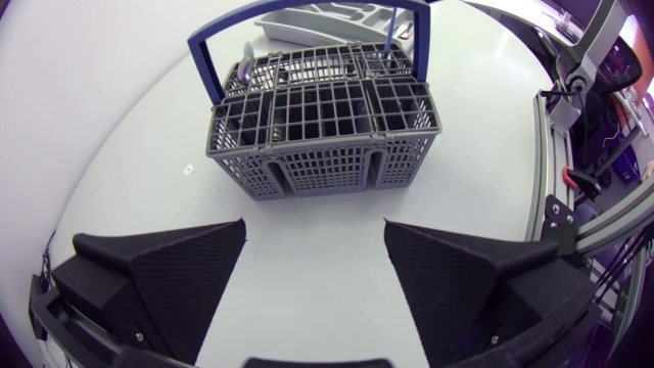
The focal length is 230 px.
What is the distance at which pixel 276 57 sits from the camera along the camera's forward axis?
0.859ft

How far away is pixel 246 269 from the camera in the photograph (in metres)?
0.26

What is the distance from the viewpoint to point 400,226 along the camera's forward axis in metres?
0.09

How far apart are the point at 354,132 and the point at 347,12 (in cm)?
50.3

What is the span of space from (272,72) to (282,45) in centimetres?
29.7

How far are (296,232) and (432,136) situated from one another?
0.619 ft

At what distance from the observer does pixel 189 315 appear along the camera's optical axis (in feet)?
0.18

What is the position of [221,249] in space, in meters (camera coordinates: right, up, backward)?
(-0.037, -0.032, -0.081)

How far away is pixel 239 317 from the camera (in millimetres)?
227

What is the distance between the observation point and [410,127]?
0.680ft

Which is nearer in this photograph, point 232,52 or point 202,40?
point 202,40

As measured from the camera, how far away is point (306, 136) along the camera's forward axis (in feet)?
0.69

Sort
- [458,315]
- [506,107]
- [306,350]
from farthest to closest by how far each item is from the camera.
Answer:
[506,107] → [306,350] → [458,315]

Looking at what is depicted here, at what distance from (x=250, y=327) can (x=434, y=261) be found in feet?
0.84

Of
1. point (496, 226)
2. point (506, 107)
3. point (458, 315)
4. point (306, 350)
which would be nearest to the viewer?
point (458, 315)

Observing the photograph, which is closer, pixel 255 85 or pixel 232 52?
pixel 255 85

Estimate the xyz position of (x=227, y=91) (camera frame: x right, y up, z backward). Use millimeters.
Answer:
(-102, 85, -239)

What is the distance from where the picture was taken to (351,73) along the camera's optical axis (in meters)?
0.23

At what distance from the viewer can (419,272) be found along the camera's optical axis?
0.228 ft

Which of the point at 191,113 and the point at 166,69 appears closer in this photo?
the point at 191,113

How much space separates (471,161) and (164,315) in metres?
0.37

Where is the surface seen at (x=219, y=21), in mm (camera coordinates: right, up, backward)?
(-79, 116, -148)

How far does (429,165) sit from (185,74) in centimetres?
59.1
